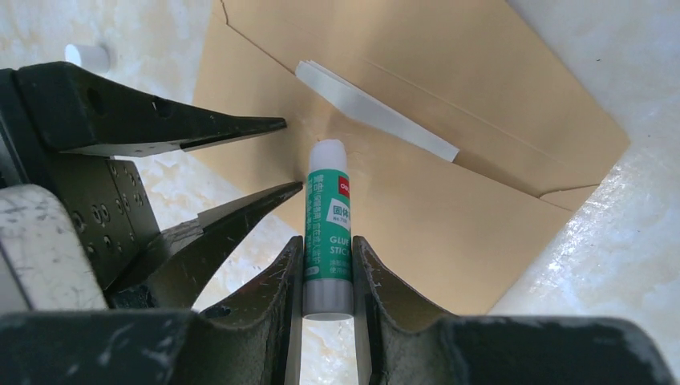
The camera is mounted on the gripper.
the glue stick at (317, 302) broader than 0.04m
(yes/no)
no

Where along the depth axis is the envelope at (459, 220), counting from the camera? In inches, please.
6.7in

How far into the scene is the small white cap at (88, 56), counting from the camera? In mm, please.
252mm

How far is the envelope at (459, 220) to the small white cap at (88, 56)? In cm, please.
28.1cm

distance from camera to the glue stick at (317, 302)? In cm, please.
7.9cm

